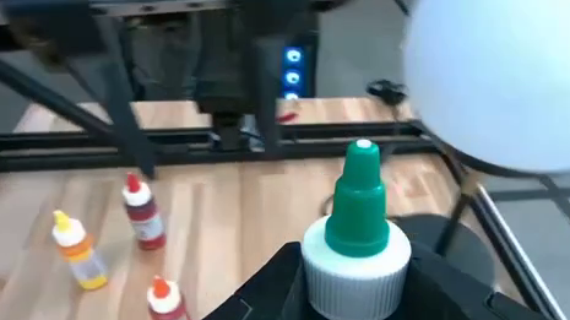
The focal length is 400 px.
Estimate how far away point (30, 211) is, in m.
0.549
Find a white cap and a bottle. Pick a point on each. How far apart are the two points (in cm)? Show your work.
White cap: pixel (354, 283), depth ≈ 8.9 cm
Bottle: pixel (71, 237), depth ≈ 41.4 cm
Difference across the image ≈ 27.1 cm
Depth difference = 41.4 - 8.9 = 32.5 cm
Distance = sqrt(difference across the image^2 + depth difference^2) = sqrt(27.1^2 + 32.5^2) = 42.3 cm
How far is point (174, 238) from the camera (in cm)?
53.6
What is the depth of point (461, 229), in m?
0.550
